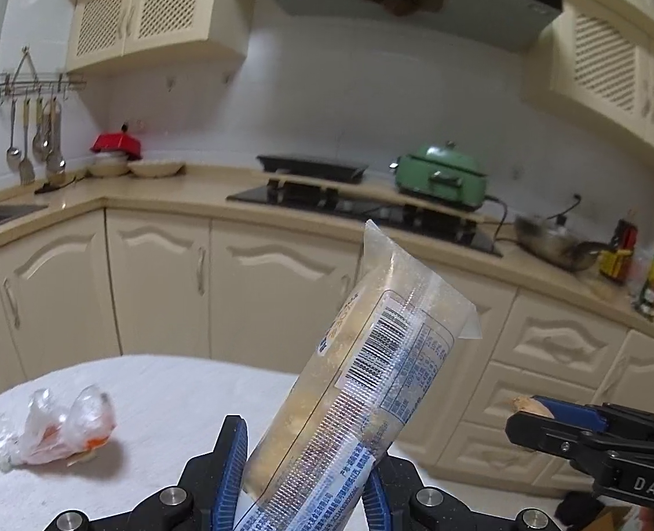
Estimate how far from the lens pixel <456, 110> is.
a. 128.5 cm b. 282.7 cm c. 621.8 cm d. 1368.0 cm
a
Does the camera see pixel <436, 169> from a shorter distance than pixel <369, 32>?
a. No b. Yes
b
Tell me the distance from the viewpoint to pixel <74, 220>.
a. 94.7 cm b. 196.0 cm
a
Checking: how far is pixel <268, 353> from my camera right now?
a. 114.4 cm b. 219.3 cm c. 420.1 cm d. 59.7 cm
a
Pixel <570, 268>: more than 40 cm from the lens or not?
a. No b. Yes
b
Say the depth of pixel <414, 330>.
a. 9.9 cm b. 34.8 cm c. 15.0 cm d. 22.9 cm
a
